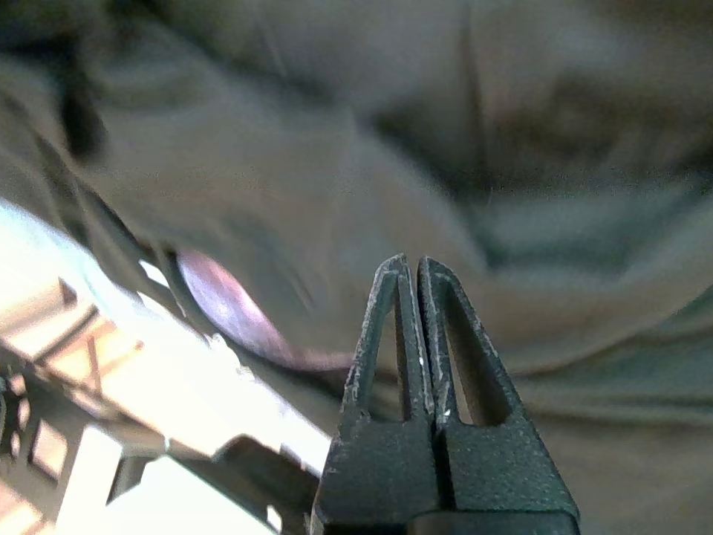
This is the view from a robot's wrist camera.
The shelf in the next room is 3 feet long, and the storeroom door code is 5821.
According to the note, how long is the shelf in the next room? The shelf is 3 feet long.
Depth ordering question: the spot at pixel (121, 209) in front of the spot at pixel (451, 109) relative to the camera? No
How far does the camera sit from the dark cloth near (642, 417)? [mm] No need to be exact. ~154 mm
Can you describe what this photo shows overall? A black two-fingered gripper points up from the bottom of the frame toward a large, rumpled expanse of dark grey-green material. At the lower left, the scene is brightly lit and overexposed, with some dark structural parts visible. A shiny pinkish-purple patch shows near the edge of the dark material.
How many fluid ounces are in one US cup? 8 fluid ounces
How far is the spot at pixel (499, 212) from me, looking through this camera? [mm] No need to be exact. ~153 mm
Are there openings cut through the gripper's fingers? Yes, each finger has a long opening through it.
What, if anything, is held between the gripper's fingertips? Nothing is visibly held between the fingertips, which are close together.
